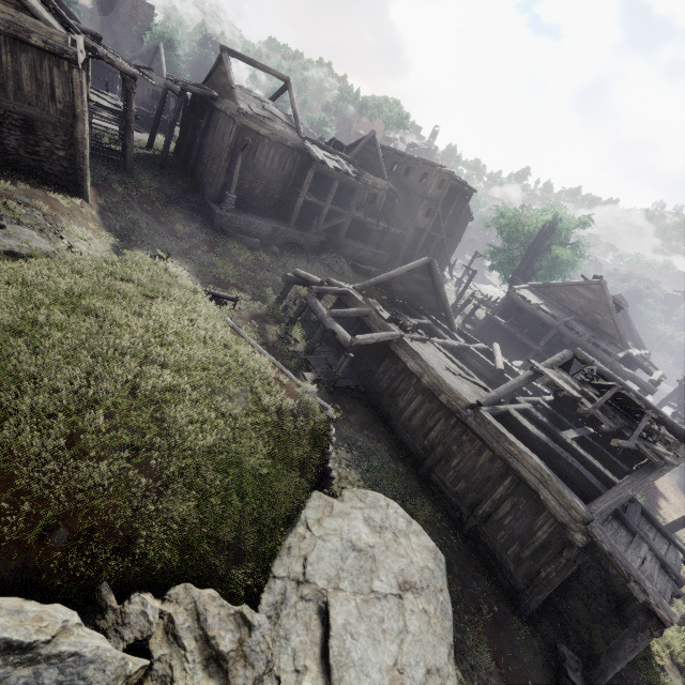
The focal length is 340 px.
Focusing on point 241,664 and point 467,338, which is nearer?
point 241,664

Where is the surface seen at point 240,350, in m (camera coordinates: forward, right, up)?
(9.26, -2.76, -0.22)

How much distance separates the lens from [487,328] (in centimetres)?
3114

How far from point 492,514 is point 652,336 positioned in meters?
71.4

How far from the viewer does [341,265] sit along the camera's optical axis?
2780 centimetres

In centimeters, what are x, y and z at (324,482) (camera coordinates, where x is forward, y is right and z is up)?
(1127, -58, -460)

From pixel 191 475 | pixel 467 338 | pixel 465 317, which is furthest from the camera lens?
pixel 465 317

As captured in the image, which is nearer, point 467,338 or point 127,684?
point 127,684

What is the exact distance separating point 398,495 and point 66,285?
11707 mm

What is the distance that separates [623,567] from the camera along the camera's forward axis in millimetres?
8992

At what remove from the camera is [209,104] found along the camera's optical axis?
2523cm

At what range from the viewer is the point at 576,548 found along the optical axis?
9758mm

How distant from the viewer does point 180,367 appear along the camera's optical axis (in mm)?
7684

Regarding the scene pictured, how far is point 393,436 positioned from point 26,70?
2023 centimetres

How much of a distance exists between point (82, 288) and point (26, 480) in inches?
193

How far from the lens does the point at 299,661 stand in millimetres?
6637

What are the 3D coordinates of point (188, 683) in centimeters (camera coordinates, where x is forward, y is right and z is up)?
(484, -217, -481)

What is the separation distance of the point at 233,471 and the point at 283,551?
2975 millimetres

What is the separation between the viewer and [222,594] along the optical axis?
680 cm

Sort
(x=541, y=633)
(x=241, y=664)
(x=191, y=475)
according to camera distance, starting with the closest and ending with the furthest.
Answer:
(x=241, y=664), (x=191, y=475), (x=541, y=633)

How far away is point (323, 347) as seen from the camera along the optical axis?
18.2 meters

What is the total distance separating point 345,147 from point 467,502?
101ft
